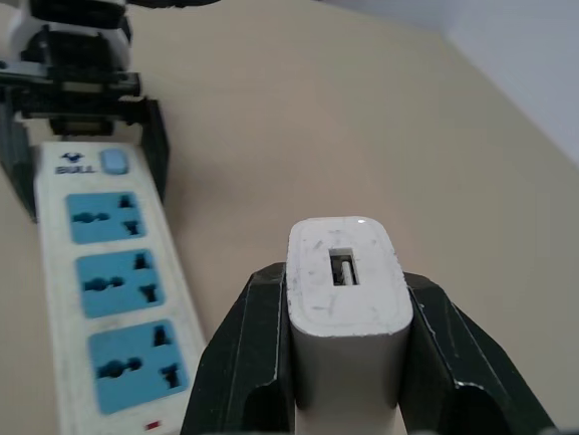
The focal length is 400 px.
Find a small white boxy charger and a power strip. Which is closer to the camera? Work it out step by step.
Small white boxy charger: at (348, 298), depth: about 7.1 cm
Power strip: at (127, 342), depth: about 16.7 cm
Depths: 7.1 < 16.7
Answer: small white boxy charger
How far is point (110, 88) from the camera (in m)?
0.224
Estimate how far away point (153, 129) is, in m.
0.238
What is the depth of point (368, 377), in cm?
7.2
